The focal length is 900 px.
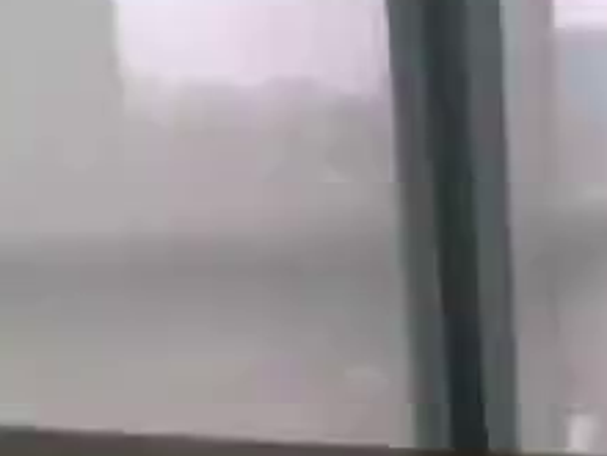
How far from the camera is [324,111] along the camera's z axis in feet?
2.75

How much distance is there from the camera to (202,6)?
0.87m

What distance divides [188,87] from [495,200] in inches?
12.07

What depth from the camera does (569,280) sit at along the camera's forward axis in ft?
2.57

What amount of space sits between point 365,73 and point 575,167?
0.20 m

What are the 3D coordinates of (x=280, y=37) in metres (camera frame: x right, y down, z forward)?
(-0.017, -0.171, 0.844)

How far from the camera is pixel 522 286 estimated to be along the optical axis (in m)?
0.80

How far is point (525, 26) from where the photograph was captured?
764 millimetres

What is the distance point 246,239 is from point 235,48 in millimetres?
176

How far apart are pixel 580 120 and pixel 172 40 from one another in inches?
15.15

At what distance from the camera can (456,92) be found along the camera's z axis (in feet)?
2.62

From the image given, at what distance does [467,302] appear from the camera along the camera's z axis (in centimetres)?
81.6

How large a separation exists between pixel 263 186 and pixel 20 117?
261mm

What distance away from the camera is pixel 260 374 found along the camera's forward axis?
896mm

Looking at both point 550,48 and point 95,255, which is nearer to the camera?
point 550,48

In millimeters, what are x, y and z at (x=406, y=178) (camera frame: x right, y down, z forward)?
(96, -45, 822)

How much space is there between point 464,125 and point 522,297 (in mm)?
162

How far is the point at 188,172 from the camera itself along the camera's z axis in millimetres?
894

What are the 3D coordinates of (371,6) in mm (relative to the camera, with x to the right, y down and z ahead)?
(63, -194, 814)

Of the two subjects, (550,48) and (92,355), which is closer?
(550,48)
